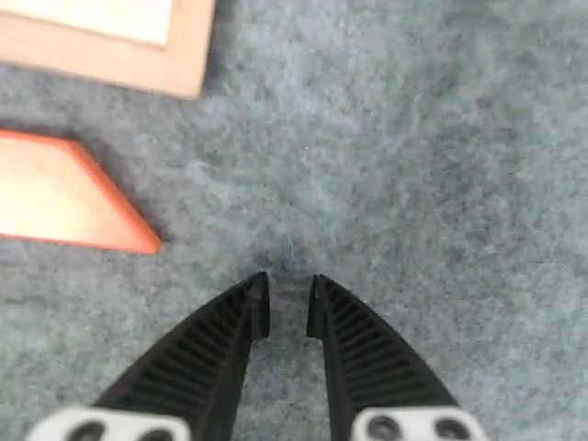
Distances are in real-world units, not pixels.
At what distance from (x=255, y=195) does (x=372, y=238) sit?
0.04 meters

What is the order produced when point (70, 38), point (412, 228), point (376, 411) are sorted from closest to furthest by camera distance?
1. point (376, 411)
2. point (70, 38)
3. point (412, 228)

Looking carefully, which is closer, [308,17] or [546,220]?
[308,17]

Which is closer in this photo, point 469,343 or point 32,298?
point 32,298

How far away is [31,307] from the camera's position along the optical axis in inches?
4.48

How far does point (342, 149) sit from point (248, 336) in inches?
2.29

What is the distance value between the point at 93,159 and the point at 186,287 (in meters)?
0.04

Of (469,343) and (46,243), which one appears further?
(469,343)

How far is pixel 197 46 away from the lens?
0.10 m

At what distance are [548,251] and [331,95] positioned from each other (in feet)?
0.29

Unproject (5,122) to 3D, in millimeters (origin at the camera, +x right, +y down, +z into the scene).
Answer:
(-76, -25, 105)

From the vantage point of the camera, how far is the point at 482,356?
0.14 metres

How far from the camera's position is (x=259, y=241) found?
0.394 feet

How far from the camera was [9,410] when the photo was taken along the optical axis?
11.7cm

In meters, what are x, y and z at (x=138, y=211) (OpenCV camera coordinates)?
(-0.045, -0.002, 0.114)

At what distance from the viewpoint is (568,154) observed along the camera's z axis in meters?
0.13

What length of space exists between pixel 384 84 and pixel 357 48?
0.49 inches

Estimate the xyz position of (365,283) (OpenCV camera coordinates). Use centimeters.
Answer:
(1.9, 1.9, 12.8)

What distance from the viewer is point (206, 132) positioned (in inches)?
4.47

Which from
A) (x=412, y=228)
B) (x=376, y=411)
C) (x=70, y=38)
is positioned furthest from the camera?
(x=412, y=228)

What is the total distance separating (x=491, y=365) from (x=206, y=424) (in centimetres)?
10.5

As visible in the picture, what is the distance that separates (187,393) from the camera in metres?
0.08

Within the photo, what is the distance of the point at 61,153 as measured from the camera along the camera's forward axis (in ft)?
0.33
